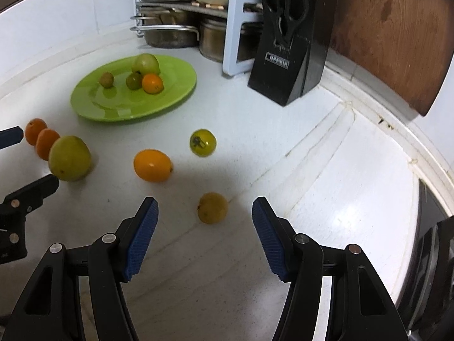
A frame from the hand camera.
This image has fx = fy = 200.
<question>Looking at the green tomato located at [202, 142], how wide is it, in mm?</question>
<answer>Best guess: 30mm.</answer>
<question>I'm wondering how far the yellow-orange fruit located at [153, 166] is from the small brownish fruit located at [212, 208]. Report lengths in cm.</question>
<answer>Somewhere around 6.7cm.</answer>
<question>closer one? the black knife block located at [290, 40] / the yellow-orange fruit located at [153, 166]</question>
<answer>The yellow-orange fruit is nearer the lens.</answer>
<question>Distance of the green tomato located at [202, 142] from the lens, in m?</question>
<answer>0.202m from the camera.</answer>
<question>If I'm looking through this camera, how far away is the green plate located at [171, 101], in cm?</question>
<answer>Around 25.5cm.</answer>
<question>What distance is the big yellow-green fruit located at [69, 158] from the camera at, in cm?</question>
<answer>Around 15.8cm.</answer>
